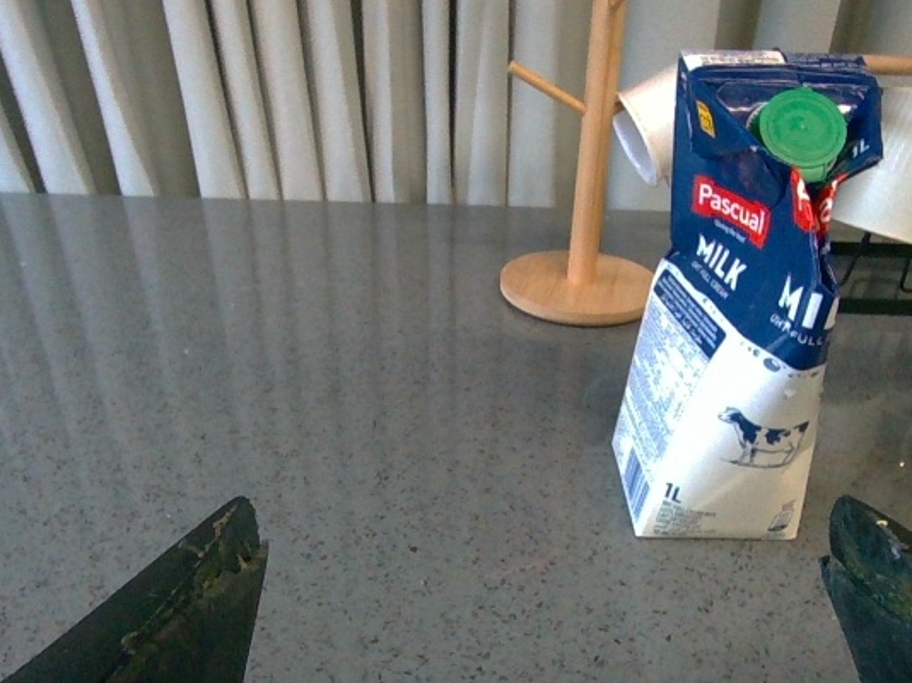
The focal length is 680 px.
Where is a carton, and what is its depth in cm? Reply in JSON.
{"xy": [716, 429], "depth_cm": 26.3}
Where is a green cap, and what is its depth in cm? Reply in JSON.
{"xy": [803, 127], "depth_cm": 23.0}
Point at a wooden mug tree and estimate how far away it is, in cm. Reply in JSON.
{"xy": [579, 286], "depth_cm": 52.5}
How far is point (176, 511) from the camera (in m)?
0.311
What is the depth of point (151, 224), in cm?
65.8
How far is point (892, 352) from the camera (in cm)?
47.5
